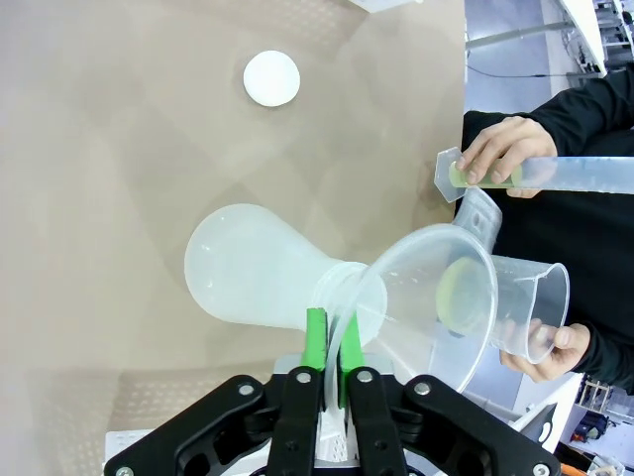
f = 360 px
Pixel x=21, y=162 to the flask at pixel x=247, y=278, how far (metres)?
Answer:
0.228 m
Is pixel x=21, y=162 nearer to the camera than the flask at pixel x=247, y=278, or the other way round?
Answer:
pixel x=21, y=162
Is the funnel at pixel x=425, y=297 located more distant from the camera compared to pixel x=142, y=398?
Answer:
no
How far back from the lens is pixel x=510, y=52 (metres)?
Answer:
2.193 m
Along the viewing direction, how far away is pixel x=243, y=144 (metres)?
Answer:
0.310 m
